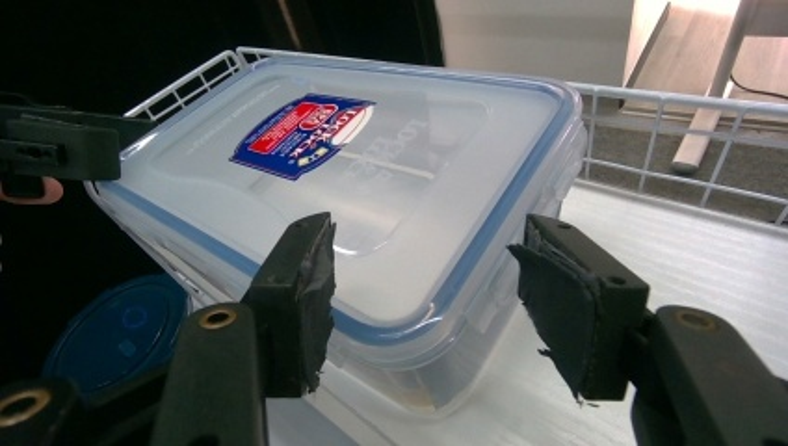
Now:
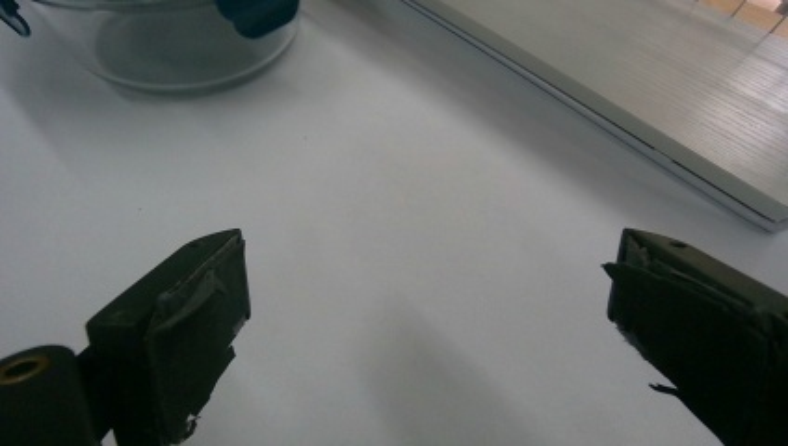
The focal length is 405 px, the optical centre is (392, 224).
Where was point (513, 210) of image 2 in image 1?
out of view
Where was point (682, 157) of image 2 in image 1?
out of view
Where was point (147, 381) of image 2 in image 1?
on the gripper
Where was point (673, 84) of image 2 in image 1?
out of view
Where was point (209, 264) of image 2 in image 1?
on the gripper
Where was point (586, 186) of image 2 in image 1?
out of view
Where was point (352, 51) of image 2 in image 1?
out of view
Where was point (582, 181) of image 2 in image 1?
out of view
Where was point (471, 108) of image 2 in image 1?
out of view
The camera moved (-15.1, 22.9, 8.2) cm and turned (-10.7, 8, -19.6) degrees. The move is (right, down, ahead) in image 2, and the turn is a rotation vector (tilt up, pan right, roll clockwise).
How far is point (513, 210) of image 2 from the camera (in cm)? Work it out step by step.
In image 1: out of view, so can't triangulate
Depth ≈ 18.5 cm
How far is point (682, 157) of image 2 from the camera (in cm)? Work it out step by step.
In image 1: out of view, so can't triangulate
Depth ≈ 19.9 cm
